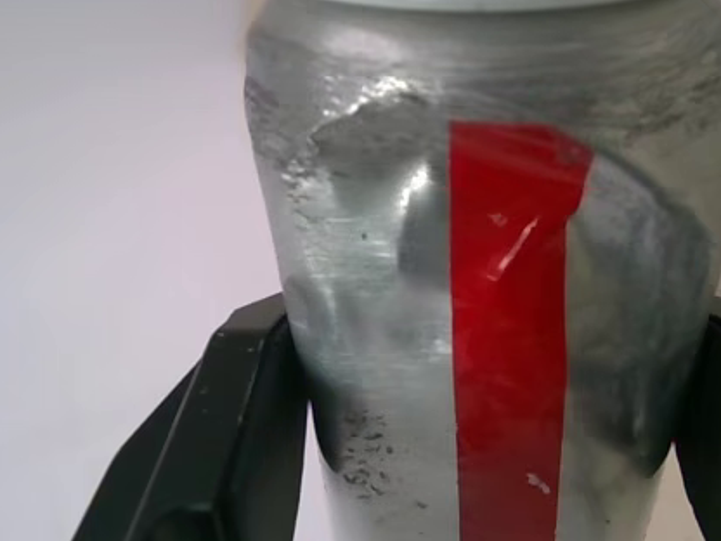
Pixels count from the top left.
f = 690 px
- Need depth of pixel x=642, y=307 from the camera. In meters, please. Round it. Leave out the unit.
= 0.06
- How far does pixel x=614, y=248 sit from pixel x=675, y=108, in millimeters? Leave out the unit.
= 14
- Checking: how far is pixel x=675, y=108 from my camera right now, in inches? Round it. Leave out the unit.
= 2
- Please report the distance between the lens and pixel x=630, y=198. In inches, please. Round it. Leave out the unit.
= 2
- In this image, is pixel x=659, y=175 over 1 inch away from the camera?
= Yep
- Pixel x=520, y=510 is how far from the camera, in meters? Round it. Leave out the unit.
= 0.07
